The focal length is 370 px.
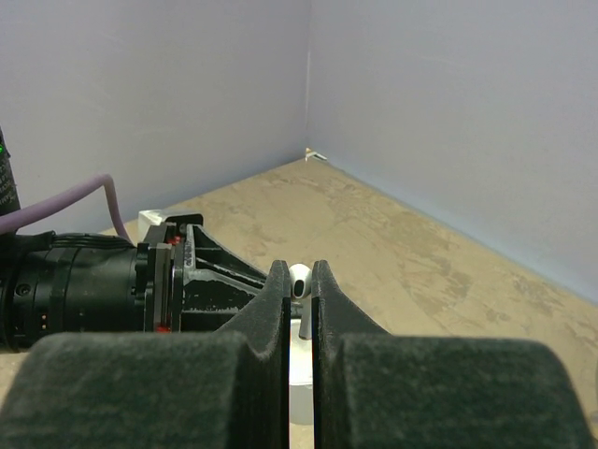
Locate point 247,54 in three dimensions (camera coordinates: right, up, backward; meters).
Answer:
(-0.104, 0.313, -0.655)

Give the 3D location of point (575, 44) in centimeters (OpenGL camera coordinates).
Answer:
(30.8, 21.1, -41.3)

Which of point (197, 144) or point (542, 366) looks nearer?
point (542, 366)

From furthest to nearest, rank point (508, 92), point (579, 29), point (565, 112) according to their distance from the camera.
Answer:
point (508, 92) → point (565, 112) → point (579, 29)

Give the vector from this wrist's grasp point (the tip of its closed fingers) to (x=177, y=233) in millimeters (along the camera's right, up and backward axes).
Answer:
(-84, 13, -93)

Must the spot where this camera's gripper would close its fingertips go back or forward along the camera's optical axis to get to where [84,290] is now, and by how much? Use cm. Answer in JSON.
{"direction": "forward", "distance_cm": 3.0}

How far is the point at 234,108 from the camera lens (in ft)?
2.26

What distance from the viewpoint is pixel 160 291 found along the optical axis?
0.559 ft

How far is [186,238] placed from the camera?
223 mm

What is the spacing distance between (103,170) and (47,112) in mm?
111

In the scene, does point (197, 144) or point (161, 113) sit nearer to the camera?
point (161, 113)

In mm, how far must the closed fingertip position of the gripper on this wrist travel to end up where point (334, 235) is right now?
435

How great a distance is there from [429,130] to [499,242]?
0.21 m

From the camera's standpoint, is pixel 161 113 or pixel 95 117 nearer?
pixel 95 117

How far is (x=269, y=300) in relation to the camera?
99 mm

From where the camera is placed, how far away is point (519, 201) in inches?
20.79

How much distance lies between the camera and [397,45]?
0.59 m

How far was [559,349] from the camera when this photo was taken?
41.6cm

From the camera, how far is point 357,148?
740 mm

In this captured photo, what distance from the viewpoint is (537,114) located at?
46.8 centimetres

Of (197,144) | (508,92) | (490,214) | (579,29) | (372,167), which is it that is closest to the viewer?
(579,29)

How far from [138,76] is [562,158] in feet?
1.99

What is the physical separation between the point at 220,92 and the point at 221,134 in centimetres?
7.7

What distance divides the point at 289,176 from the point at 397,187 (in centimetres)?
21.2

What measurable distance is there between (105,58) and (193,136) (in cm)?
18.2

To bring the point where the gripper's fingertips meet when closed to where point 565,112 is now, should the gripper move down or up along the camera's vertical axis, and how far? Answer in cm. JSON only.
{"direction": "up", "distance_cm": 15.9}

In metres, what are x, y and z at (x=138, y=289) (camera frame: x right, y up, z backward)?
(-0.080, -0.029, -0.174)
